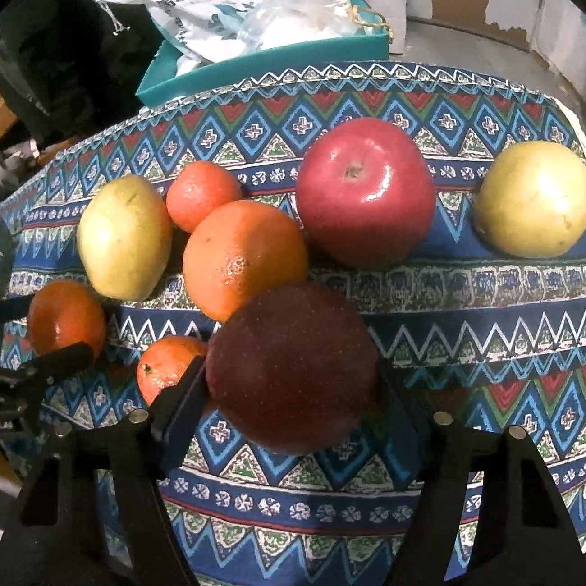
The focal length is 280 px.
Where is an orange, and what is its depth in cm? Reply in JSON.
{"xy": [249, 249], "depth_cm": 11.4}
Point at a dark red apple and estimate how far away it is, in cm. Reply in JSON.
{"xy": [364, 192], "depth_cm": 10.5}
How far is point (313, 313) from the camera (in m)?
0.09
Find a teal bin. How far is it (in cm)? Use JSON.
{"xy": [161, 86], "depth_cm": 26.9}
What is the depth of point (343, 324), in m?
0.09
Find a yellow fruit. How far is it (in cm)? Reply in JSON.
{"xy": [126, 226], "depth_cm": 13.1}
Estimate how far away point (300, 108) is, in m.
0.18
